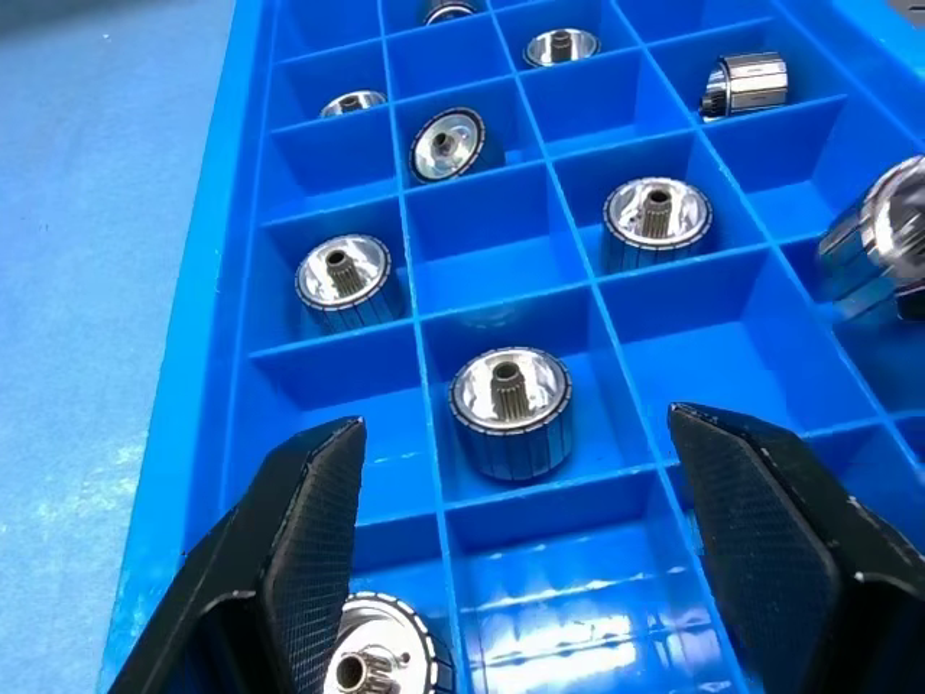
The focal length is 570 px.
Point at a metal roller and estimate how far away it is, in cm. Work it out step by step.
Location: (512, 393)
Edges: (510, 349), (510, 480)
Span in the image = 480 - 349 = 131 px
Actual span: about 3.8 cm
Depth = focal length * actual span / span in the image = 570 * 3.8 / 131 = 16.5 cm
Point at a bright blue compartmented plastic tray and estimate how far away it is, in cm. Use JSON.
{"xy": [560, 584], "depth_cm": 15.0}
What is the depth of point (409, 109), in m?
0.23
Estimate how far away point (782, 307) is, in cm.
15.8
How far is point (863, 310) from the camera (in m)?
0.14
